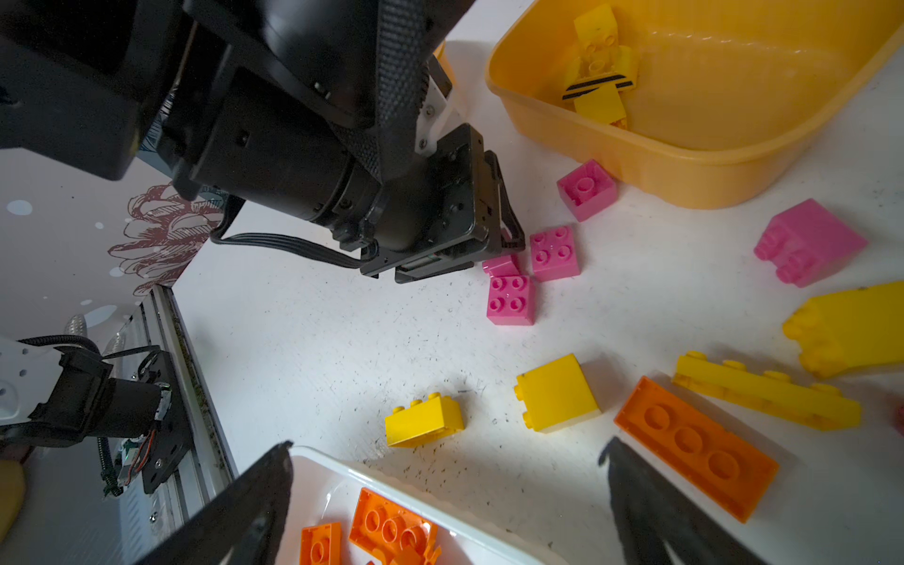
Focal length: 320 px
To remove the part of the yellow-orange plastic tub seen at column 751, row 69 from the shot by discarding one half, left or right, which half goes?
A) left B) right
B

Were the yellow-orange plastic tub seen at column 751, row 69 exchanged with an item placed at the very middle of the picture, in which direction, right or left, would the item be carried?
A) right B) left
A

